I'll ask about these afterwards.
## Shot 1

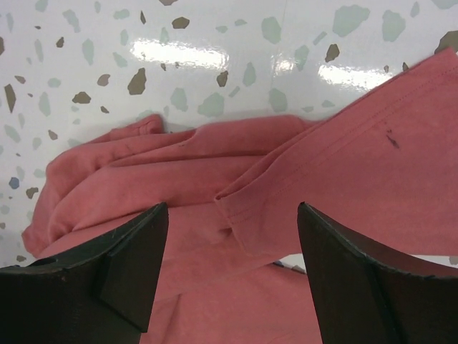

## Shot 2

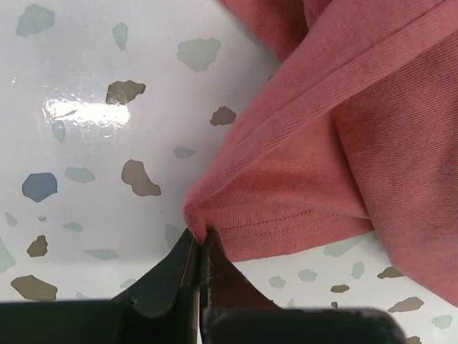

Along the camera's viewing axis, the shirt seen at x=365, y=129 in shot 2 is 11.1 centimetres out.
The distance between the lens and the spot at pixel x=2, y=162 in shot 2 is 12.5 centimetres.
